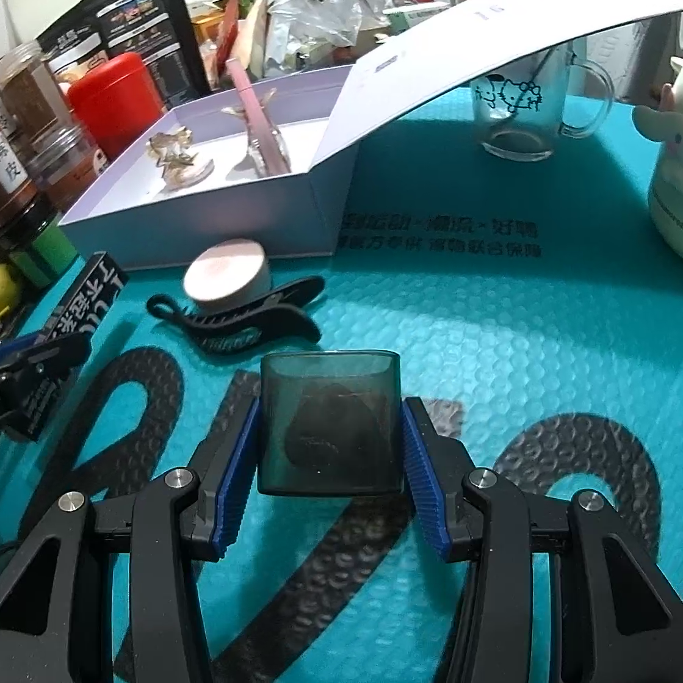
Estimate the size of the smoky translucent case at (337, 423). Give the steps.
Real size: about 4.0 cm
Endpoints: (260, 425), (400, 423)
Size in the image = sqrt((400 - 260)^2 + (425 - 423)^2) = 140 px
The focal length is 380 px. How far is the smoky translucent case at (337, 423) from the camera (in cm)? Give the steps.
Distance = focal length * real size / size in the image = 380 * 4.0 / 140 = 10.9 cm
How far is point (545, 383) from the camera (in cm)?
14.0
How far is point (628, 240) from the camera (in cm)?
17.6
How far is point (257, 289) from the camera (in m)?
0.200
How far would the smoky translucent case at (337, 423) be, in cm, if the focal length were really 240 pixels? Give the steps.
Distance = focal length * real size / size in the image = 240 * 4.0 / 140 = 6.9 cm
